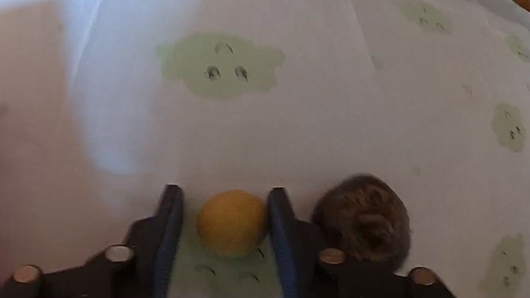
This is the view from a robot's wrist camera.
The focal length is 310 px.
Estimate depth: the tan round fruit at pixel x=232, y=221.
Approximately 10.3 cm.
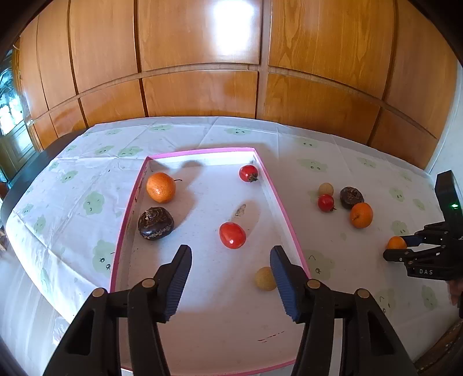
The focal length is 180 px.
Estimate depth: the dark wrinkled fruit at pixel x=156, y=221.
Approximately 18.6 cm.
